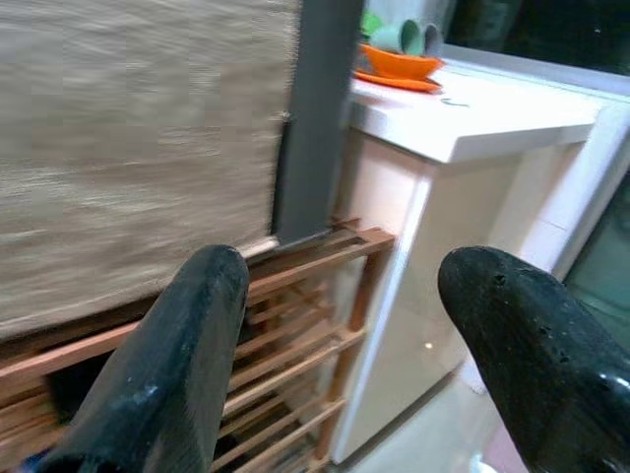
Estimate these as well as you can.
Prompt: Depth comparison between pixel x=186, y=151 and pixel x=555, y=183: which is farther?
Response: pixel x=555, y=183

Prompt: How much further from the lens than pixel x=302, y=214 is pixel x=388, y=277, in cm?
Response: 14.3 cm

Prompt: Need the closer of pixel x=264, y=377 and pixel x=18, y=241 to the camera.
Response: pixel x=18, y=241

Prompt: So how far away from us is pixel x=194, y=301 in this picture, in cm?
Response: 7.1 cm

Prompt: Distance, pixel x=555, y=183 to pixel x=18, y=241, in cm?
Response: 90.2 cm

